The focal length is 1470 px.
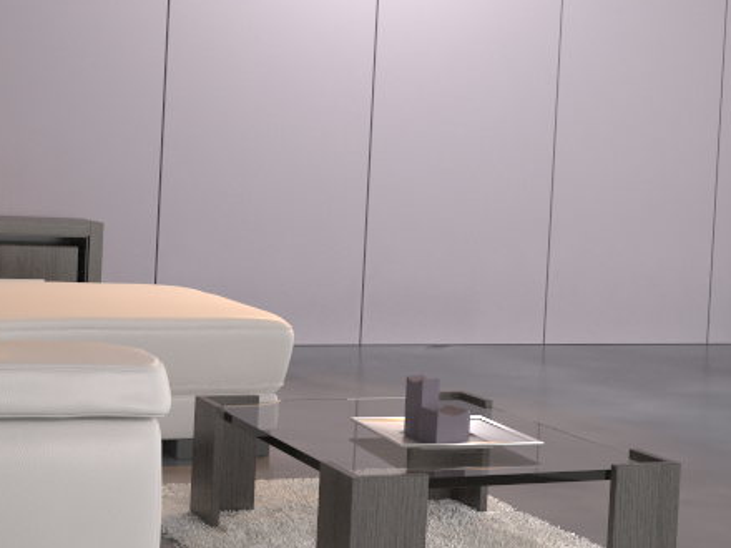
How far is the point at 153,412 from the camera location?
212cm

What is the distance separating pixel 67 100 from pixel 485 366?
213 cm

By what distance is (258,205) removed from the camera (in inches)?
262

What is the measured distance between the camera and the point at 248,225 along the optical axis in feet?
21.8

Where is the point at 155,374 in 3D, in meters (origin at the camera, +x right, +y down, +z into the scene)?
(-0.30, 0.14, 2.13)

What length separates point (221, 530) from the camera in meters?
3.29

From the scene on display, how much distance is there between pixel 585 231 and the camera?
24.2 feet

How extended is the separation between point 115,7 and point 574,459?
3.99m

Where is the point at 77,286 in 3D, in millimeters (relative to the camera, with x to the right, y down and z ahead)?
(-895, 37, 4593)

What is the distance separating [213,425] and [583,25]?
4.51m

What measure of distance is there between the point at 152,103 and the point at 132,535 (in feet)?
14.7

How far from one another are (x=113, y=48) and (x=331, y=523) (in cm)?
404

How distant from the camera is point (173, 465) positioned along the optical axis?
13.1ft

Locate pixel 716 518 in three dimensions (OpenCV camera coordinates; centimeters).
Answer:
(87, 61, 367)

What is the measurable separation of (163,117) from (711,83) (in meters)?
2.95

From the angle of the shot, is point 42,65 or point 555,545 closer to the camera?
point 555,545

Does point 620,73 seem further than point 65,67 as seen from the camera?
Yes

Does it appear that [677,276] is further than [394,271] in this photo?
Yes

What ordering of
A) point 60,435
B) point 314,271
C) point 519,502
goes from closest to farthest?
point 60,435, point 519,502, point 314,271

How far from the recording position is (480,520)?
3481 millimetres

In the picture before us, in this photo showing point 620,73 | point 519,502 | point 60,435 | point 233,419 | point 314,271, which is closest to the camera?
point 60,435

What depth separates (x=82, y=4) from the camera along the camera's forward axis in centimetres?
624

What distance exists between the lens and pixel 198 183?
6.52 metres
